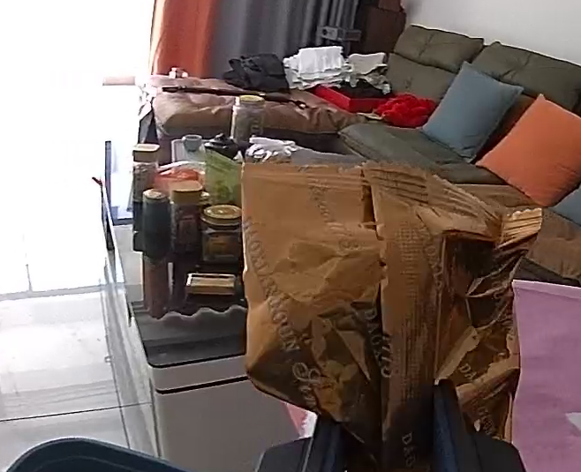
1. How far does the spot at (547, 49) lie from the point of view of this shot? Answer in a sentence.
It's about 2.38 meters away.
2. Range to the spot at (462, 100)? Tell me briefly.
2.35 meters, roughly.
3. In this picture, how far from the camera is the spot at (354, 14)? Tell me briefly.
About 3.69 meters.
